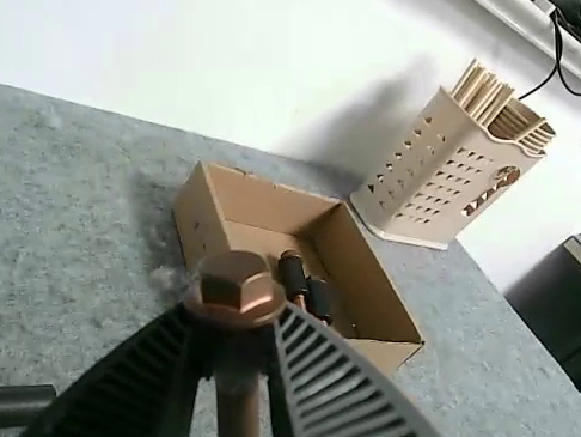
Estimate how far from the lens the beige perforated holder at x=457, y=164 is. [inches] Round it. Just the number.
22
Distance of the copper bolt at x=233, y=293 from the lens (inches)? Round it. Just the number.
4
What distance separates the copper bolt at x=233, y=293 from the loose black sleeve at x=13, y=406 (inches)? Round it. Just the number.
7
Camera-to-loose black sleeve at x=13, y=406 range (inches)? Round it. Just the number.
9
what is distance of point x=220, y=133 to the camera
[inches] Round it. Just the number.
22
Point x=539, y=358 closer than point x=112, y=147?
no
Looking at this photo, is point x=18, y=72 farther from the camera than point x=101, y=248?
yes
